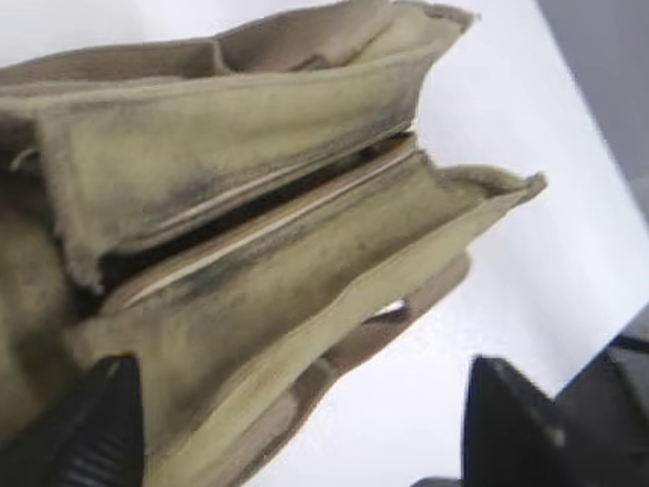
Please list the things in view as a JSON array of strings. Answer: ["worn tan and brown folded item", "pale surface", "dark gripper fingers"]
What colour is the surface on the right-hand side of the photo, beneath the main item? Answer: White
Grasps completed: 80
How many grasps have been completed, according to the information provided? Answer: A total of 80 grasps have been completed.
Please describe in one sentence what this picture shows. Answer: A worn, stained item of tan and brown material with open folds lies on a pale surface, with dark gripper fingers visible at the lower edge.
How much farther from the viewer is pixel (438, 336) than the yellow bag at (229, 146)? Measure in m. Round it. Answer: around 0.32 metres
